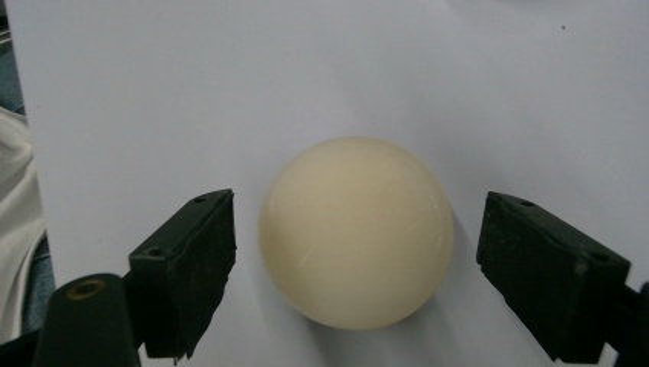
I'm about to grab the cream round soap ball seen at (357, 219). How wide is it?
0.064 metres
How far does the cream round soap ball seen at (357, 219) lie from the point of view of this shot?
0.107 metres
